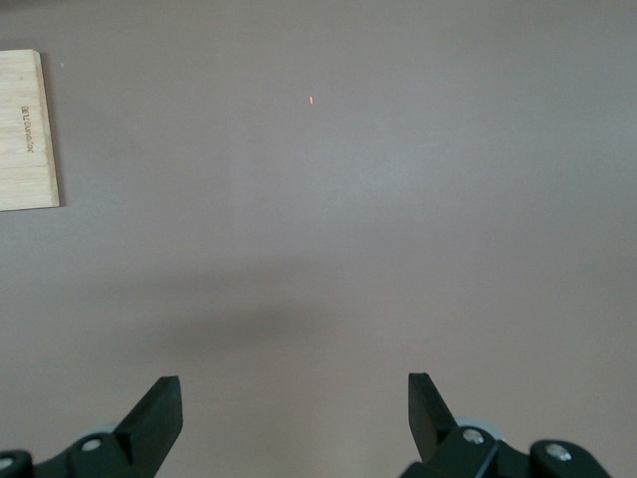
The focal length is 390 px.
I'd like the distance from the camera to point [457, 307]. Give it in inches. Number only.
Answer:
25.2
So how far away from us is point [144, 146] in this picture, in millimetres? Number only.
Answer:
613
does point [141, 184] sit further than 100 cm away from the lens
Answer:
no
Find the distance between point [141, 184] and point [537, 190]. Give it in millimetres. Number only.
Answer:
644
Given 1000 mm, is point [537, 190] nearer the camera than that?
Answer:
yes
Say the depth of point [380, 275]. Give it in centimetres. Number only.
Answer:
63.4
